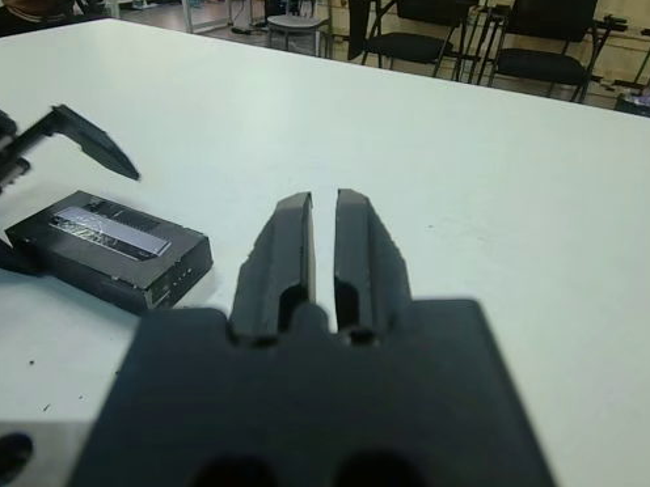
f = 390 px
**Question:** Longest side of the box at (130, 258) — how long?
**Answer:** about 11.9 cm

**Question:** Depth reading at the box at (130, 258)?
**Answer:** about 22.3 cm

